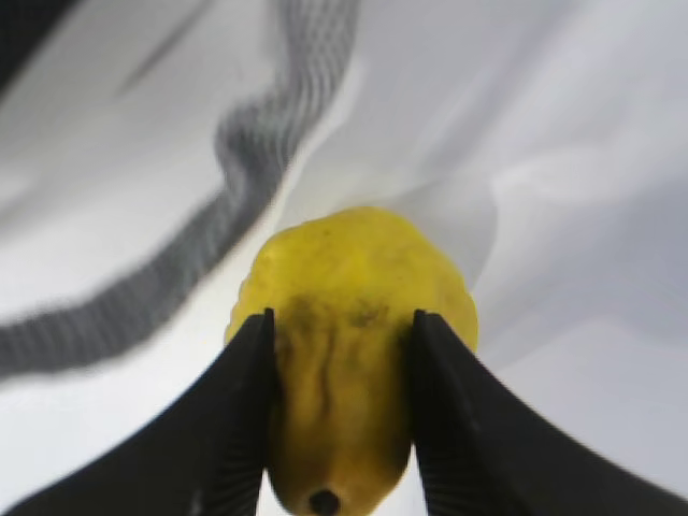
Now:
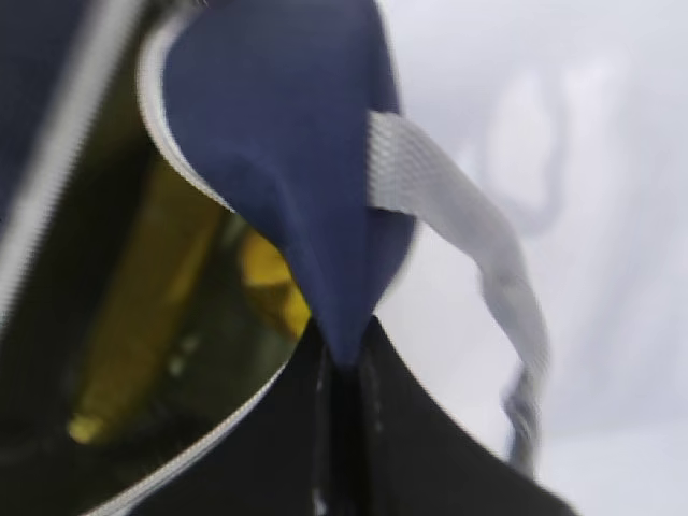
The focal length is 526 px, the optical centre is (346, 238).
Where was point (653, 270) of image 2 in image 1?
out of view
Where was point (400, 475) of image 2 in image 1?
on the gripper
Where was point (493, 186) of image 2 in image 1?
out of view
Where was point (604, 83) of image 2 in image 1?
out of view
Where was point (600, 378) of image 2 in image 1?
out of view
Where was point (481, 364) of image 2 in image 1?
[484, 169]
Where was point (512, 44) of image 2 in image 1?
out of view
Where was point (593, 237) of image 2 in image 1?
out of view
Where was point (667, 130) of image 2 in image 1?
out of view
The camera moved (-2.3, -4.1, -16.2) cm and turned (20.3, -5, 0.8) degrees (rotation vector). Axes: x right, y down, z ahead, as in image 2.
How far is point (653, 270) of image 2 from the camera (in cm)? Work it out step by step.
Same point in image 1: out of view, so can't triangulate
Estimated depth: about 32.3 cm
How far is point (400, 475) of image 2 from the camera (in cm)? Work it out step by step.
Same point in image 1: it moves with the camera, so can't triangulate
Estimated depth: about 6.3 cm
